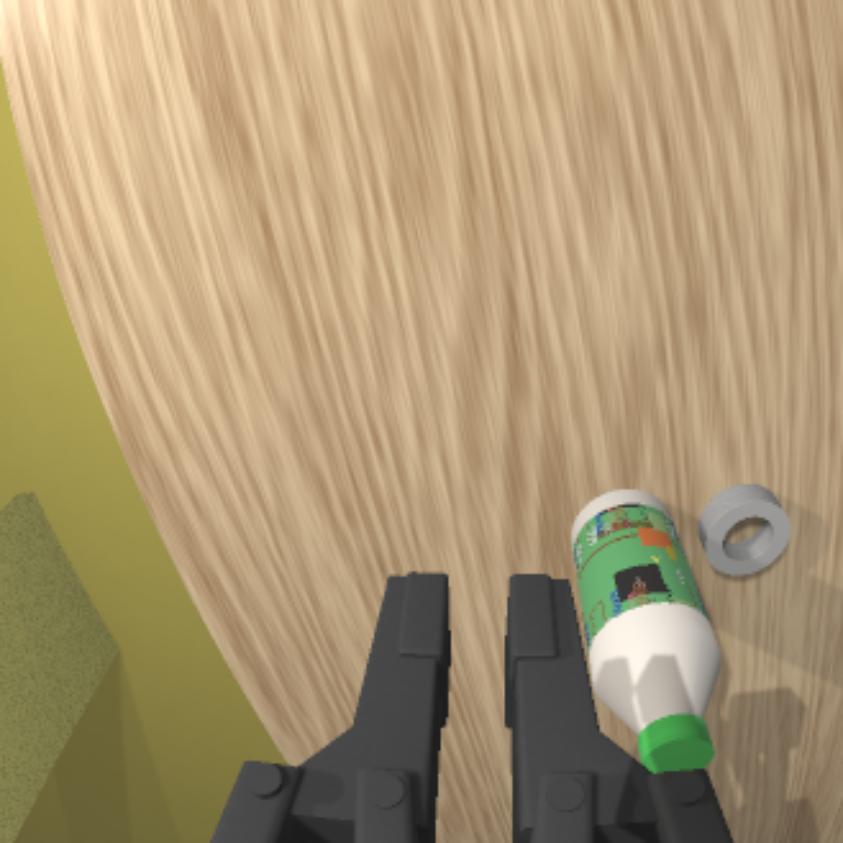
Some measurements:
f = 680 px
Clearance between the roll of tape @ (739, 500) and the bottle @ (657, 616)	1.6 cm
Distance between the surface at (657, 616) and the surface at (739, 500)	11.2 cm
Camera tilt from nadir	27 deg
